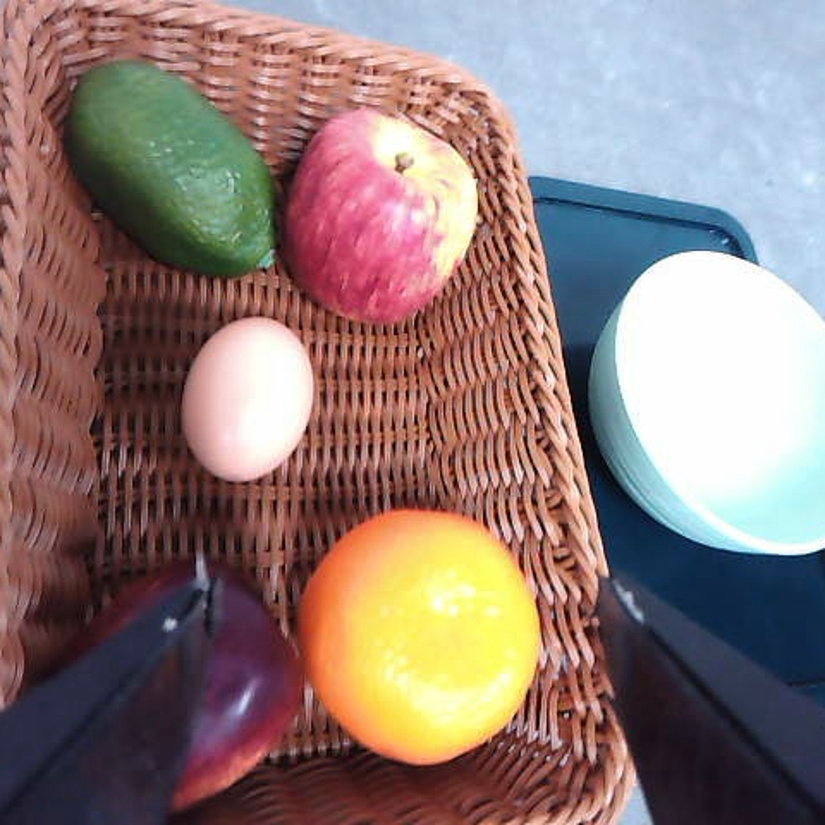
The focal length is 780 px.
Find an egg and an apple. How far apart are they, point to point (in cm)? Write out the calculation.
Egg: pixel (250, 377), depth ≈ 25.9 cm
Apple: pixel (380, 222), depth ≈ 26.9 cm
Gap across the image ≈ 6.9 cm
Depth gap = 26.9 − 25.9 = 1.0 cm
Total distance = √(gap across the image² + depth gap²) = √(6.9² + 1.0²) = 7.0 cm
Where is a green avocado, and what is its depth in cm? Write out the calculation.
Position in the image: (162, 162)
Edges: (119, 226), (226, 119)
Size in the image = √((226 − 119)² + (226 − 119)²) = 151 px
Physical size ≈ 5.4 cm
Depth = focal length × physical size / size in the image = 780 × 5.4 / 151 = 27.9 cm
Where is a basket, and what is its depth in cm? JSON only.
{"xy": [440, 408], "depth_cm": 32.4}
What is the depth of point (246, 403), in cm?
25.5
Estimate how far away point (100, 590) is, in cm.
25.6
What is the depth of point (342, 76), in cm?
31.6
